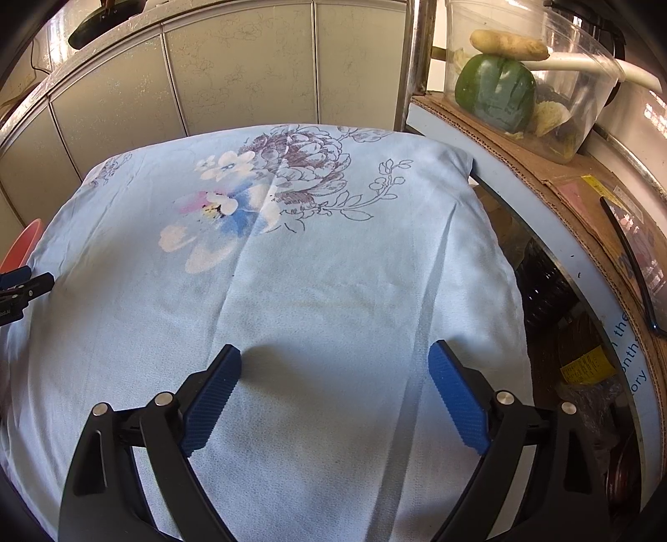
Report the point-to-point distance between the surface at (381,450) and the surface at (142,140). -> roughly 83.5 cm
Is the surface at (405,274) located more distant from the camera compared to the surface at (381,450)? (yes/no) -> yes
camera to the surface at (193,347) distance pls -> roughly 11.9 cm
